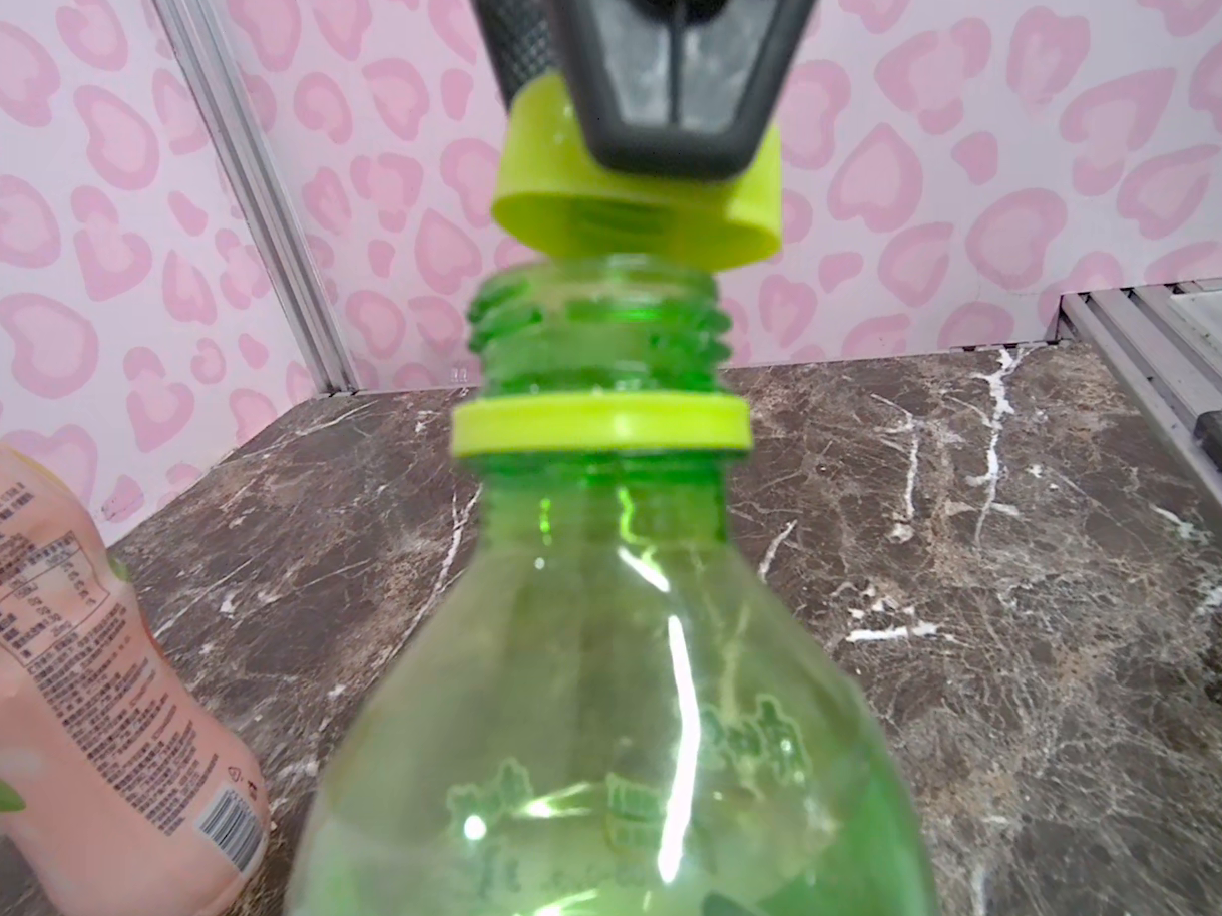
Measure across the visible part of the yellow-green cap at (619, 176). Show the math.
True size: about 2.9 cm
Edge pixels: (503, 154), (780, 207)
Apparent size = sqrt((780 - 503)^2 + (207 - 154)^2) = 282 px
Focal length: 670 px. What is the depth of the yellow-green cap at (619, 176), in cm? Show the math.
Distance from the camera = focal length * true size / apparent size = 670 * 2.9 / 282 = 6.9 cm
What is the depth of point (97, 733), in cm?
20.8
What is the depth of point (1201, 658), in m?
0.27
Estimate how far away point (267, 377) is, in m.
0.70
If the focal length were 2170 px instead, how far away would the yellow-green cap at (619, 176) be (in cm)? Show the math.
Distance from the camera = focal length * true size / apparent size = 2170 * 2.9 / 282 = 22.3 cm
